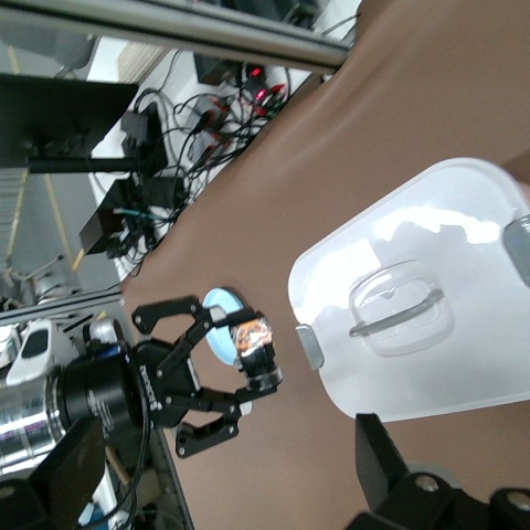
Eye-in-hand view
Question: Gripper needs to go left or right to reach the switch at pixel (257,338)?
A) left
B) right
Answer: B

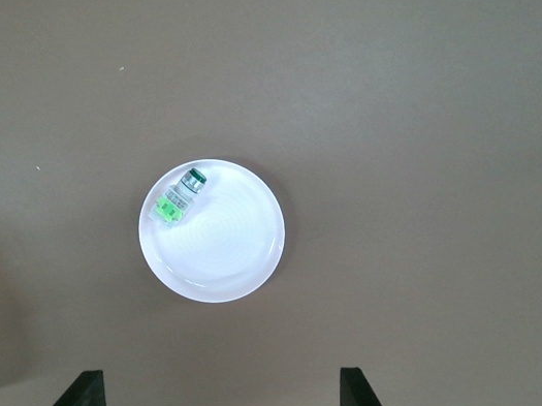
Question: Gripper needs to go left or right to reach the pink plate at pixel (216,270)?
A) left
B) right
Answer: A

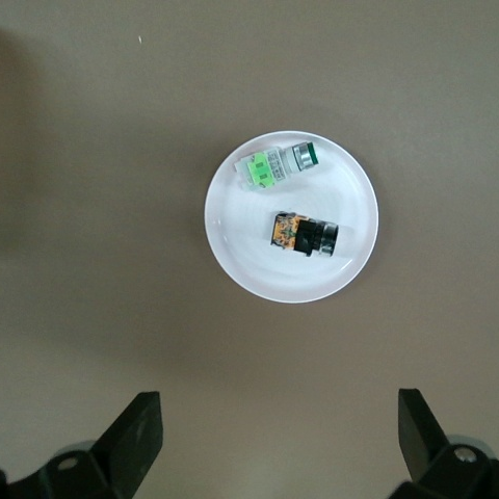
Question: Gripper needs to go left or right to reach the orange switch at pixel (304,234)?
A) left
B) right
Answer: B

